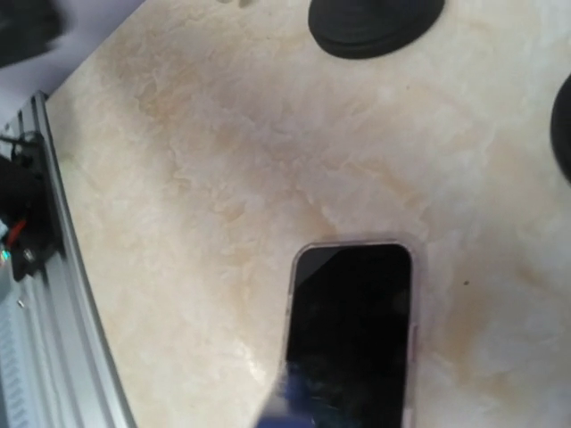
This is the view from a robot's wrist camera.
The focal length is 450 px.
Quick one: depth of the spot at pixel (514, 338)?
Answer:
Maybe 20.7 cm.
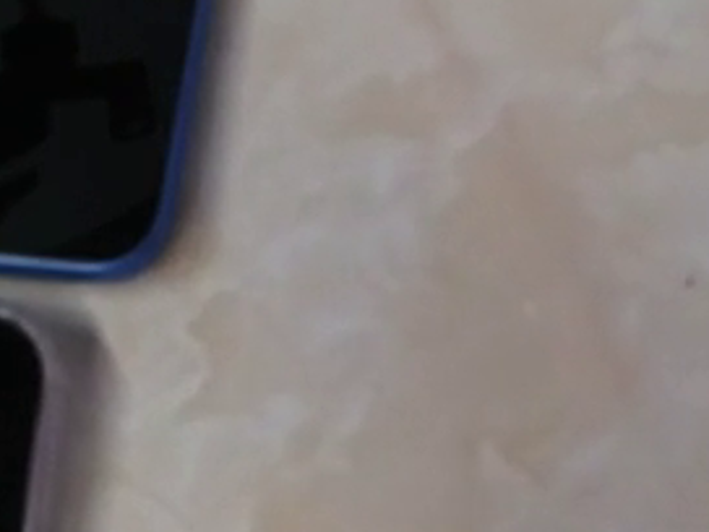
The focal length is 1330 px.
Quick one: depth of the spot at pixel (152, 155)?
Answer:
Maybe 23.6 cm.
